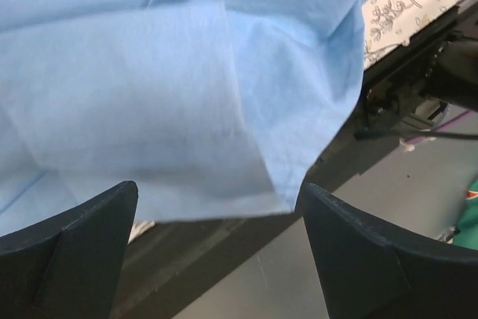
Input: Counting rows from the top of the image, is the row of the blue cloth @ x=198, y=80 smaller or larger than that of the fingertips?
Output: The row number is smaller for the blue cloth @ x=198, y=80.
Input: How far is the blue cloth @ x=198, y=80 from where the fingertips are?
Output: About 52 mm from the blue cloth.
